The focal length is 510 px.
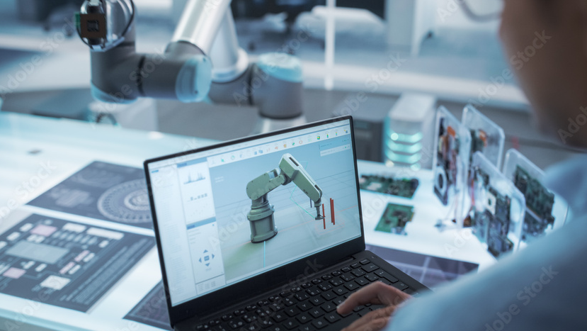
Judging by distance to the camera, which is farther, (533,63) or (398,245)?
(398,245)

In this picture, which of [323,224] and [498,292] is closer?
[498,292]

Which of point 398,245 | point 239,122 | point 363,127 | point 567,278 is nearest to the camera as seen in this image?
point 567,278

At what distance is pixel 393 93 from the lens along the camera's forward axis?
16.4 ft

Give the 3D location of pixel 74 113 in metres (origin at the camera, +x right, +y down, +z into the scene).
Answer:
(-1.12, -0.27, 2.68)

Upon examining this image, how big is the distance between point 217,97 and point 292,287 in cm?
77

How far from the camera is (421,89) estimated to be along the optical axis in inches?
194

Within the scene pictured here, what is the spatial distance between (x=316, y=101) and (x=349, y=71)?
2.49 ft

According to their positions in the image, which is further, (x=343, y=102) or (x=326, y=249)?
(x=343, y=102)

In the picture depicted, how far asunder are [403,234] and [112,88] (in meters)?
0.81

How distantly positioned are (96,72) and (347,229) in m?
0.69

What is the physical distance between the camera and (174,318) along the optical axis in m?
0.90

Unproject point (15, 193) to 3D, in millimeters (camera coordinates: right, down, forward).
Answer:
(-832, 83, 1566)

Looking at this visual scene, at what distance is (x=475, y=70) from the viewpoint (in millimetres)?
5150

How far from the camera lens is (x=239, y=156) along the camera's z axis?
982 mm

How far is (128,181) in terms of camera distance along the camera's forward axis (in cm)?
164

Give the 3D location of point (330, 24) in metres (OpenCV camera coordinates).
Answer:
(0.36, -1.37, 4.98)

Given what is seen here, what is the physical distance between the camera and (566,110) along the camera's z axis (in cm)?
41

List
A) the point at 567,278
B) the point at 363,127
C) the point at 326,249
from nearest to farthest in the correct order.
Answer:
1. the point at 567,278
2. the point at 326,249
3. the point at 363,127

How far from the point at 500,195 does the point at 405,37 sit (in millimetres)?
4541

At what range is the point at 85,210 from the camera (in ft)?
4.80

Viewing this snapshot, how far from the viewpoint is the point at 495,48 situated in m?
5.50

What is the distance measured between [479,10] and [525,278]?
5.32m
